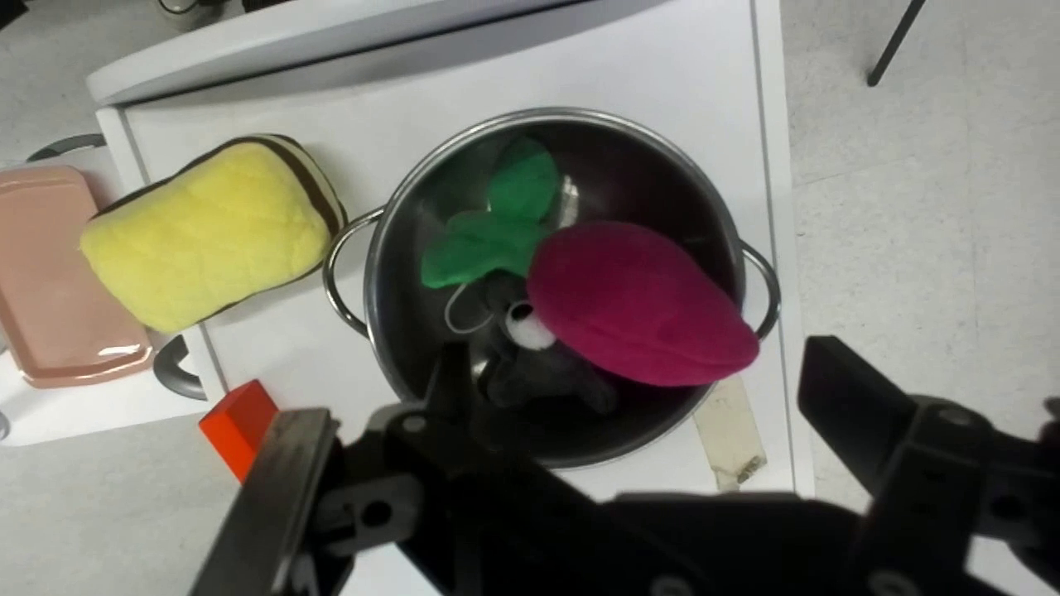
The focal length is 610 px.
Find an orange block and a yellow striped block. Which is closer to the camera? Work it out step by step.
Orange block: at (240, 426), depth ≈ 24.3 cm
Yellow striped block: at (210, 236), depth ≈ 19.6 cm
Comparison: 19.6 < 24.3
Answer: yellow striped block
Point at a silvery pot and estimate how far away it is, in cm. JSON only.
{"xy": [542, 114], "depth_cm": 17.9}
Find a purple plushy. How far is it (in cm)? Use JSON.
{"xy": [638, 306], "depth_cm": 17.5}
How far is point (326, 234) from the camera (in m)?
0.208
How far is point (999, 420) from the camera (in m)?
1.150
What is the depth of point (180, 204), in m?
0.195
